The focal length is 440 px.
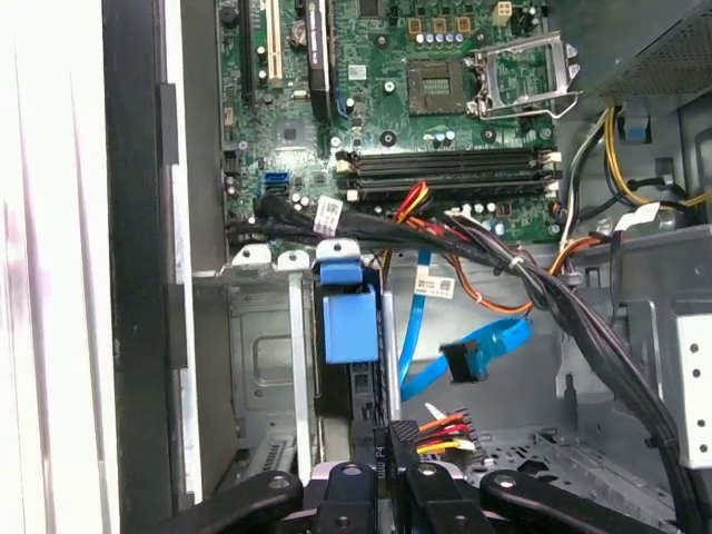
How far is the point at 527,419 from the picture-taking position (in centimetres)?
33.0

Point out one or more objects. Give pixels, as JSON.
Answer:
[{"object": "blue cable", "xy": [495, 335]}, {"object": "red wire", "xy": [445, 427]}]

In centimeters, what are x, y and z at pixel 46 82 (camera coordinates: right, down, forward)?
(-23.3, -14.4, 33.2)

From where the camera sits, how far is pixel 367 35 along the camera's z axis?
1.071 ft

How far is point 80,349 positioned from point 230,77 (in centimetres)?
23.0

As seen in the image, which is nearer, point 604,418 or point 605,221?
point 604,418

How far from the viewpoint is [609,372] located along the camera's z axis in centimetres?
20.9

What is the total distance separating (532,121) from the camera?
1.062 feet

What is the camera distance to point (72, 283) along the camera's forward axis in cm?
32.7

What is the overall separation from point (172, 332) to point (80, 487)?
0.251 m

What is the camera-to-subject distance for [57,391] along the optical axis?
1.059 ft

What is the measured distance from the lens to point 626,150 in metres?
0.340

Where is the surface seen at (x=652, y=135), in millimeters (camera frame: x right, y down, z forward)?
(234, -107, 342)

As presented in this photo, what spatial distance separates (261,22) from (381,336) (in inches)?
10.16

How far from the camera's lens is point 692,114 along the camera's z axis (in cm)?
33.5

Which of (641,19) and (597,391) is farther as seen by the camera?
(597,391)

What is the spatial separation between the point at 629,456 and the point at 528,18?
0.310m

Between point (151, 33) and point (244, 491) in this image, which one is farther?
point (151, 33)
